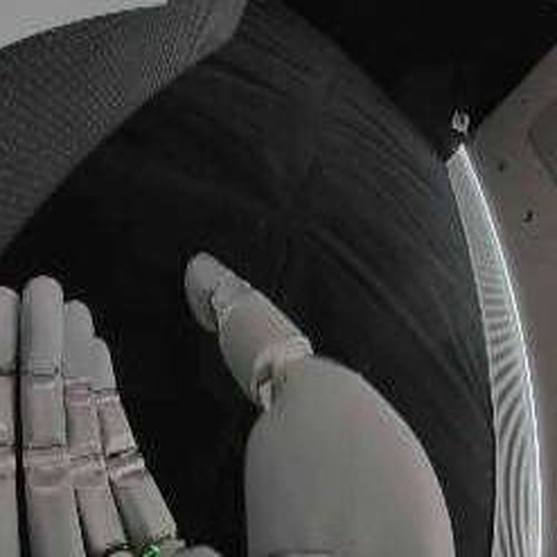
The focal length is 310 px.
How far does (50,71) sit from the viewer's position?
194 millimetres

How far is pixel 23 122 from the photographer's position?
0.613 ft

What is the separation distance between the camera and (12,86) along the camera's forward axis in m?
0.156

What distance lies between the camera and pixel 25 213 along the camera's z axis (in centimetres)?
24.2

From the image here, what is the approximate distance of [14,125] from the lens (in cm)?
17.6

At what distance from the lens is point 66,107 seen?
24.1 cm

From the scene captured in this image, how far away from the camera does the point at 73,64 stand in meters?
0.221

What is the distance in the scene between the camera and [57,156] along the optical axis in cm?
26.2
